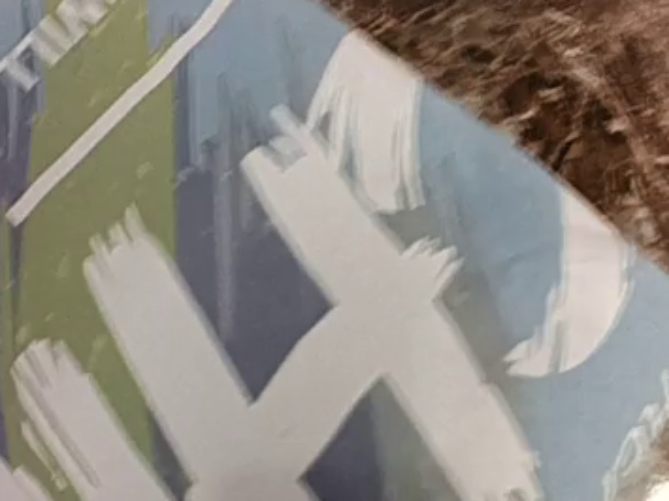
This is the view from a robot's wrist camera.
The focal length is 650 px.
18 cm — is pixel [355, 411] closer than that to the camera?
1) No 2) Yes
2
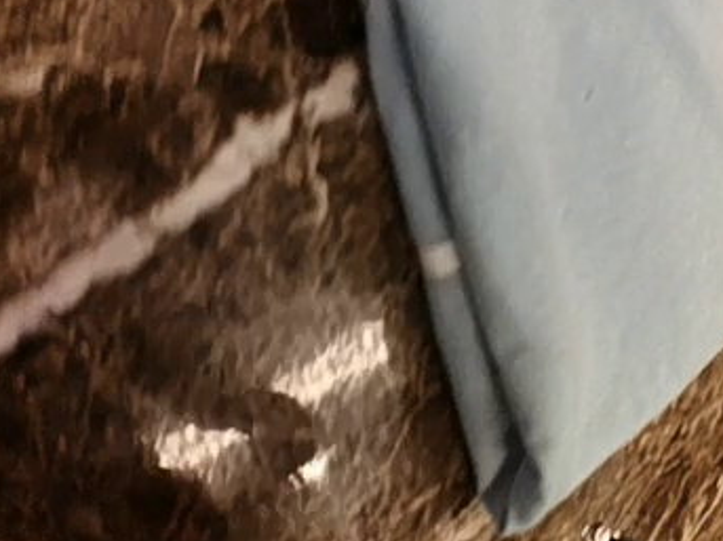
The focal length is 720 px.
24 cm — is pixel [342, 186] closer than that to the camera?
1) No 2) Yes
2
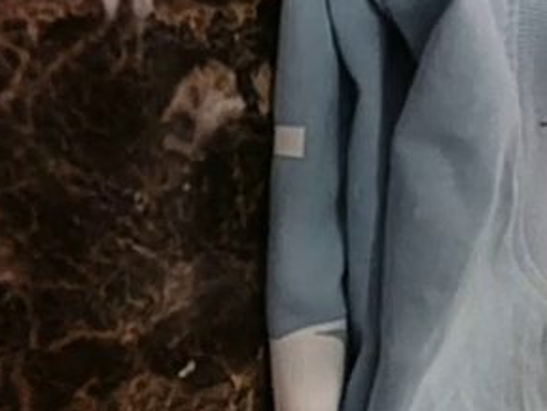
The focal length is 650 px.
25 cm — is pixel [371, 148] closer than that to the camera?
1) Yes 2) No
1
